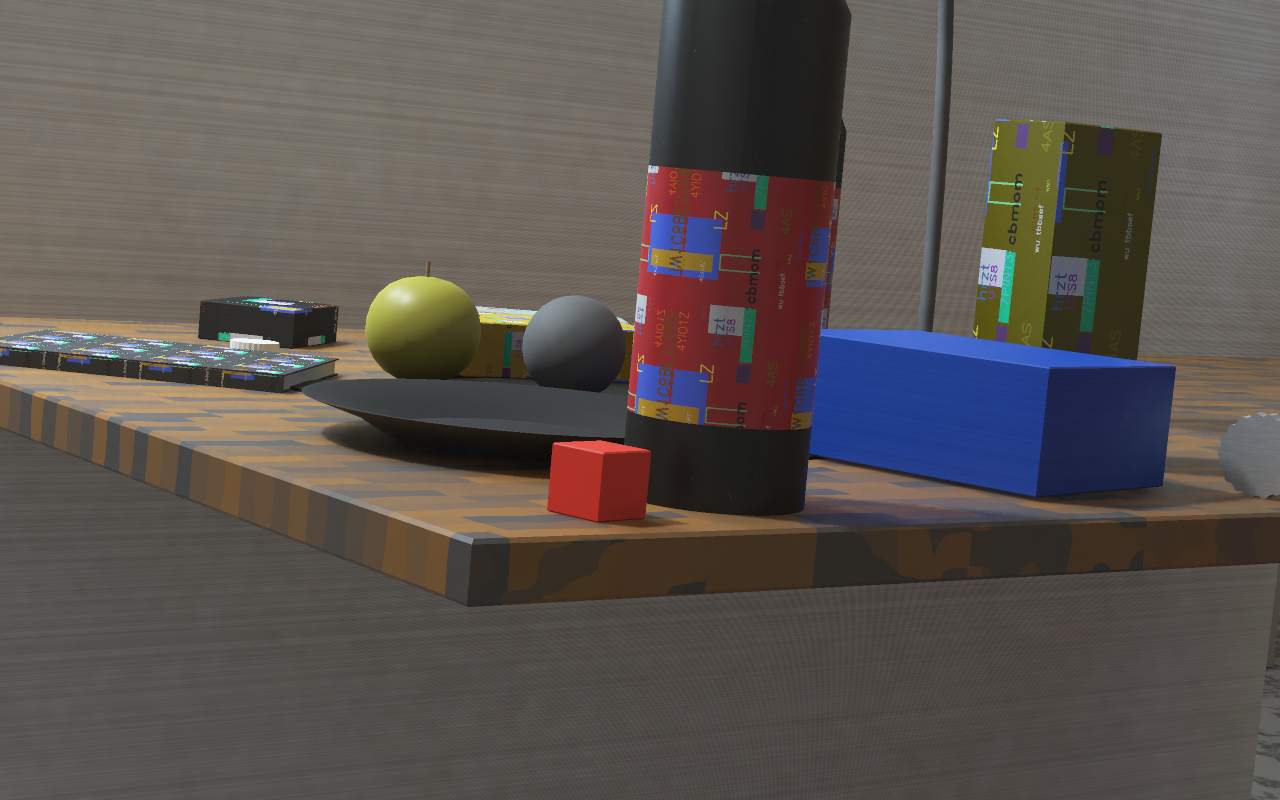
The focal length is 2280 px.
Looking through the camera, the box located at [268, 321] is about 167 cm away.
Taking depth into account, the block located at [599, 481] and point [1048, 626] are 157 cm apart.
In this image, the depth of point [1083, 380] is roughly 120 cm.
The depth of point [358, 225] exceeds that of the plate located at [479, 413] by 60 cm.
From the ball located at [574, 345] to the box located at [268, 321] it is 33 cm.
